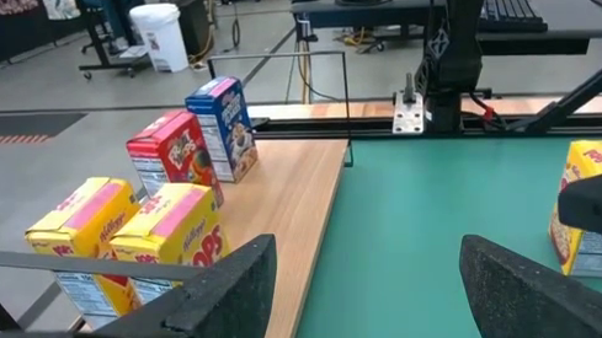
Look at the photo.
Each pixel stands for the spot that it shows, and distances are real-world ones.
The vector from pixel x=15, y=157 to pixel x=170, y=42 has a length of 164.5 cm.
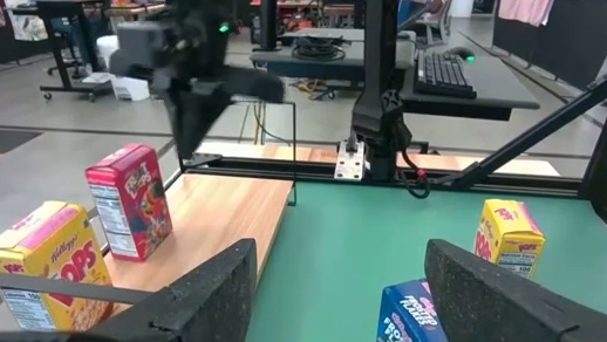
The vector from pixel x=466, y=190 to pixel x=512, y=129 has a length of 286.0 cm.
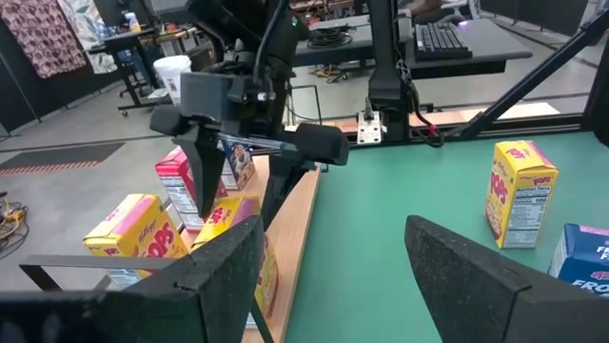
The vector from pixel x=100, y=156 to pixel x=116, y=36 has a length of 154.2 cm.
